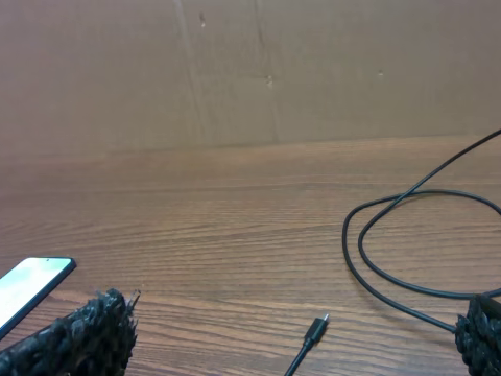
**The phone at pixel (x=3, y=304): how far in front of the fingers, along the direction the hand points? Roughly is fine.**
19 centimeters

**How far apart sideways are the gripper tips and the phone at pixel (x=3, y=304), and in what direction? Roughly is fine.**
left by 31 centimeters

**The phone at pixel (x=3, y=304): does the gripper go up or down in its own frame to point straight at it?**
down

